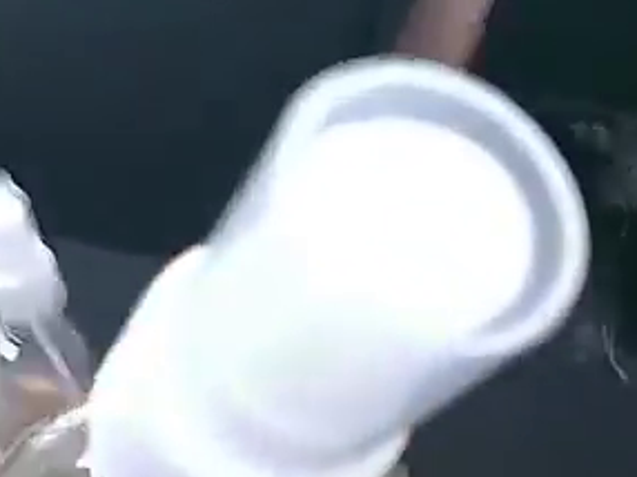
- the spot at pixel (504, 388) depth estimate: 16.9 in.
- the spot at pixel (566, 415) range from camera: 16.5 in.
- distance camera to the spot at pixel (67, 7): 26.7 in.
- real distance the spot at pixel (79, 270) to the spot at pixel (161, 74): 10.6 in.
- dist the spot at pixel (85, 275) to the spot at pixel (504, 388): 7.6 in.
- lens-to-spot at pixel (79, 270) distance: 18.4 in.
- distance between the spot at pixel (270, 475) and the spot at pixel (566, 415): 14.0 in.
